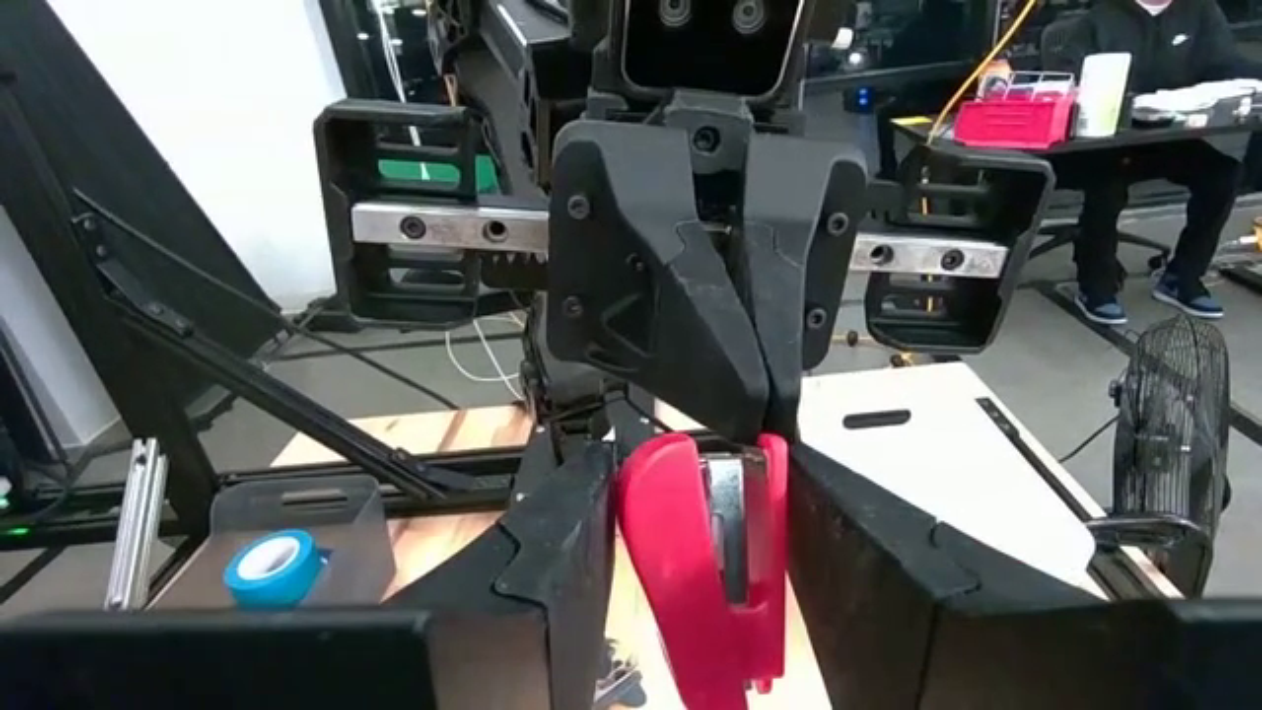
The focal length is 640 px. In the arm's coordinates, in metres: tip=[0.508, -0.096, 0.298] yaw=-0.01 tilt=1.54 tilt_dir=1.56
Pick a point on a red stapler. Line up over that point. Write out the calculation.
Red stapler: at (701, 555)
Spot straight below the gripper: (704, 461)
Error right in the image ≈ -0.003 m
Error up in the image ≈ -0.017 m
Image right, in the arm's axes = (cos(yaw), sin(yaw)) = (cos(-0.01), sin(-0.01)) = (1.000, -0.010)
Image up, in the arm's axes = (-sin(yaw), cos(yaw)) = (0.010, 1.000)
Move = error right * image right + error up * image up = -0.003 * (1.000, -0.010) + (-0.017) * (0.010, 1.000) = (-0.003, -0.017) m
New position = tip + move = (0.508, -0.096) + (-0.003, -0.017) = (0.505, -0.113) m
Length of the move = sqrt((-0.003)^2 + (-0.017)^2) = 0.017 m
Already lined up (within 0.02 m)? 0.017 < 0.02, so yes
